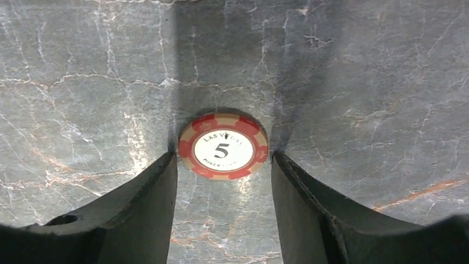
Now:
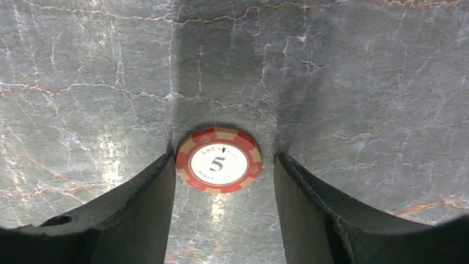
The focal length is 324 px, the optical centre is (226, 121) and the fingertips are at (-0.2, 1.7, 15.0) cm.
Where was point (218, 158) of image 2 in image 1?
[222, 144]
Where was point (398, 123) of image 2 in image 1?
[417, 97]
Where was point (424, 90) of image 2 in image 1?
[447, 60]
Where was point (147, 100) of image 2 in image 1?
[143, 88]
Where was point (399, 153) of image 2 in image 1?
[420, 130]
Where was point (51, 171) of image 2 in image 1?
[57, 163]
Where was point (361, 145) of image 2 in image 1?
[377, 123]
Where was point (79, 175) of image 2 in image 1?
[85, 166]
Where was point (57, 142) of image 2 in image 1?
[59, 135]
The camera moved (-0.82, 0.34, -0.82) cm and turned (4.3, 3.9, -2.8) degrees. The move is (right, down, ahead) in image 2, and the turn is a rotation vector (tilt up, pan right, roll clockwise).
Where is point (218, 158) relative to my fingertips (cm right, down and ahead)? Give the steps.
Match in image 1: (222, 144)
Lens distortion: small
With the camera's turn undone = (222, 144) rotated by (-4.3, -3.9, 2.8) degrees = (198, 168)
Disparity in x = 198 - 218 = -20 px
Pixels from centre = 198 - 226 = -28 px
Depth = (focal length * move right - pixels from centre * move ahead) / disparity = (324 * (-0.82) - (-28) * (-0.82)) / (-20) = (-265.68 - 22.96) / (-20) = -288.64 / (-20) = 14.4 cm
Right of the camera = (x - centre x) * depth / focal length = (218 - 226) * 14.4 / 324 = -0.4 cm
Down from the camera = (y - centre y) * depth / focal length = (158 - 121) * 14.4 / 324 = 1.6 cm
From the fingertips = (right, down, depth) - fingertips = (-0.4, 1.6, 14.4) - (-0.2, 1.7, 15.0) = (-0.2, -0.1, -0.6) cm
Between the fingers? yes
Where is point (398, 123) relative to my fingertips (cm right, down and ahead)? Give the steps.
Match in image 1: (417, 97)
Lens distortion: small
With the camera's turn undone = (417, 97) rotated by (-4.3, -3.9, 2.8) degrees = (388, 130)
Disparity in x = 388 - 398 = -10 px
Pixels from centre = 388 - 226 = 162 px
Depth = (focal length * move right - pixels from centre * move ahead) / disparity = (324 * (-0.82) - 162 * (-0.82)) / (-10) = (-265.68 - (-132.84)) / (-10) = -132.84 / (-10) = 13.3 cm
Right of the camera = (x - centre x) * depth / focal length = (398 - 226) * 13.3 / 324 = 7.1 cm
Down from the camera = (y - centre y) * depth / focal length = (123 - 121) * 13.3 / 324 = 0.1 cm
From the fingertips = (right, down, depth) - fingertips = (7.1, 0.1, 13.3) - (-0.2, 1.7, 15.0) = (7.3, -1.6, -1.7) cm
Between the fingers? no
